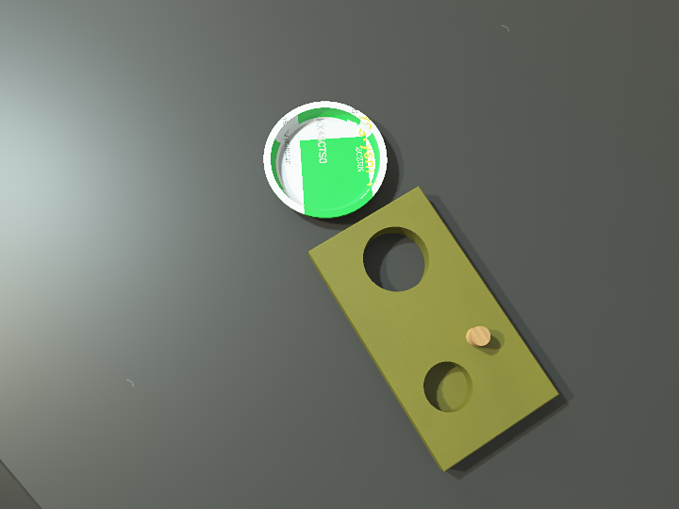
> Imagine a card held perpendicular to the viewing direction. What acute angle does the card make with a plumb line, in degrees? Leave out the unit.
78
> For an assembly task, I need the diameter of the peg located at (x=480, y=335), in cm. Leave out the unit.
0.8
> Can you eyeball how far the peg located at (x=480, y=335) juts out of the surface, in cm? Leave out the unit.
0.8
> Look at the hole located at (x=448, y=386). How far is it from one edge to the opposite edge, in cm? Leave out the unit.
2.0
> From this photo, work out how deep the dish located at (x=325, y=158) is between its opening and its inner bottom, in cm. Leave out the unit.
0.6
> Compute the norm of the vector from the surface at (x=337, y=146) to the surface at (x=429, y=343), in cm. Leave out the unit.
9.6
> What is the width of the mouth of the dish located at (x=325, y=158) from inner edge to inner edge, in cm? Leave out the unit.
4.8
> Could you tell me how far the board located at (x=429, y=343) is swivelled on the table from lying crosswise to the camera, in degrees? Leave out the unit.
58
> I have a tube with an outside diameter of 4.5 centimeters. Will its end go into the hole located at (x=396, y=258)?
No.
